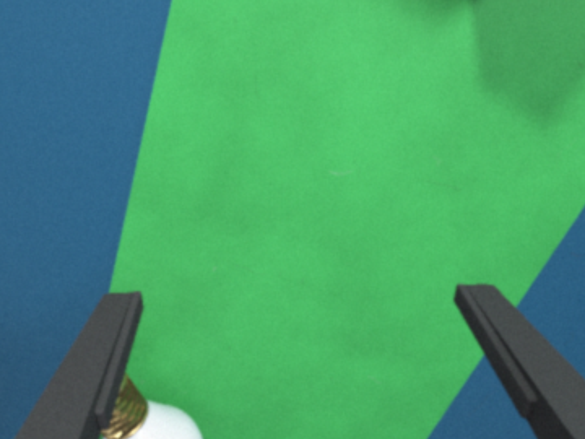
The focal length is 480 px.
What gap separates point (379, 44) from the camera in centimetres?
19.5

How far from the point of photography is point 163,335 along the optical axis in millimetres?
256

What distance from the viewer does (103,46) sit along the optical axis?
184 millimetres

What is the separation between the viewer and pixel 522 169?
22.9 cm

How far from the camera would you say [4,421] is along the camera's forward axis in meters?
0.277

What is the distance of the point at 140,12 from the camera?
0.180m

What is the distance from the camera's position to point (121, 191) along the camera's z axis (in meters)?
0.215

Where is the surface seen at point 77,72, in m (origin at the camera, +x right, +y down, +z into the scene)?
(-0.088, -0.060, 0.188)

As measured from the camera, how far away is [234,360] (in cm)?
26.9

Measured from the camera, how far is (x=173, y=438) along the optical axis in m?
0.247
